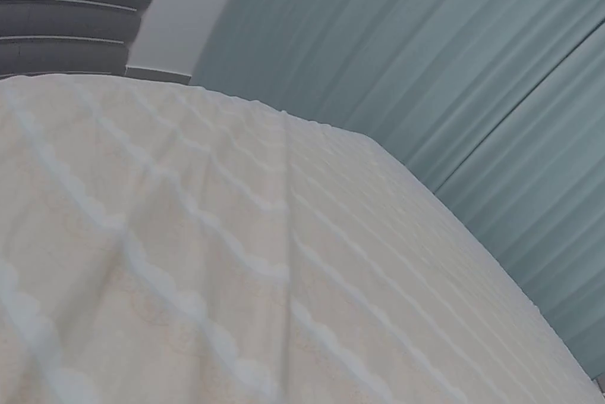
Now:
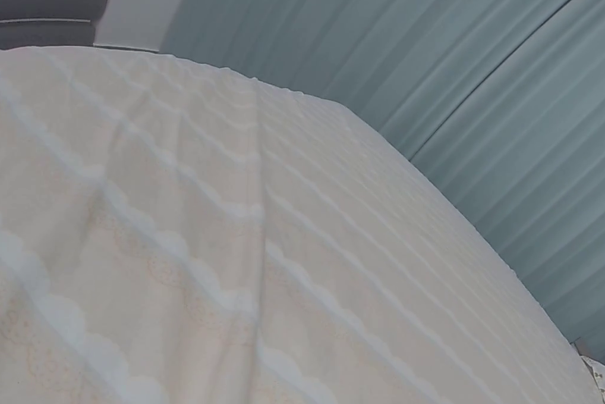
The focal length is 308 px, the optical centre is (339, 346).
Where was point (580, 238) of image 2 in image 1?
[604, 273]
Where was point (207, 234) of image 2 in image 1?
[233, 296]
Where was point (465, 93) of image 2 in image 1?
[490, 125]
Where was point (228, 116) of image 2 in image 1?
[256, 156]
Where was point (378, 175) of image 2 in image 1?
[404, 213]
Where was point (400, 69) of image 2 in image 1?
[426, 101]
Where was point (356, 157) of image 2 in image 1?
[383, 195]
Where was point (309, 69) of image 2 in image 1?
[336, 100]
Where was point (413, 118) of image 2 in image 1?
[439, 150]
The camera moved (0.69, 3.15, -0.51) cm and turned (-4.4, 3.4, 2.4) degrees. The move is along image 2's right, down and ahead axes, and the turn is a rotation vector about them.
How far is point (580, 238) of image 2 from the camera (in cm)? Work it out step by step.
Same point in image 1: (604, 273)
Lens distortion: too large to triangulate
Estimated depth: about 117.4 cm
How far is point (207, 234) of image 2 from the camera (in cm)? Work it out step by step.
Same point in image 1: (233, 296)
Lens distortion: too large to triangulate
Estimated depth: about 19.3 cm
